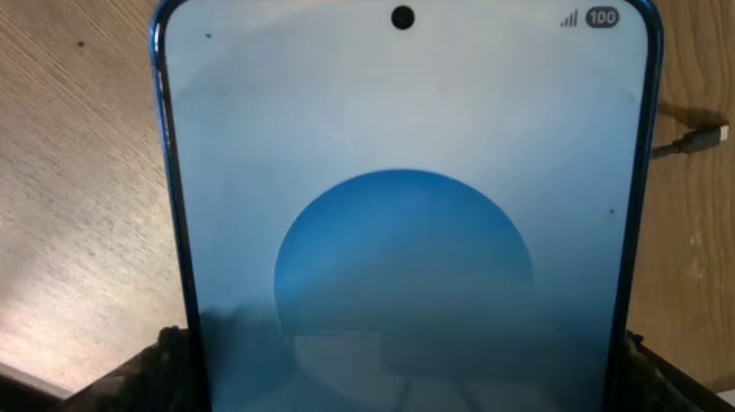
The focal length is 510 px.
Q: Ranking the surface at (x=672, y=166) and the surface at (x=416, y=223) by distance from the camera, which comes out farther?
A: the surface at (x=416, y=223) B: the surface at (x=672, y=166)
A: B
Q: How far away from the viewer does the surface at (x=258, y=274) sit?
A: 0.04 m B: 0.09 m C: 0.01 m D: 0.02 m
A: B
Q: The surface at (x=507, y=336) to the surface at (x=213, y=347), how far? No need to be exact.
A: 0.05 m
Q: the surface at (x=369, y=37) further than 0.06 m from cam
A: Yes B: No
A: A
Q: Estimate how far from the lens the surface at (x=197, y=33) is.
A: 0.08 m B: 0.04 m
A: A
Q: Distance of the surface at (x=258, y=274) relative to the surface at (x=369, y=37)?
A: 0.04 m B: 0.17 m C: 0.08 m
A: A
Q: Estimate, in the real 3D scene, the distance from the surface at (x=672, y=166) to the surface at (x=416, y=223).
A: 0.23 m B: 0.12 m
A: A
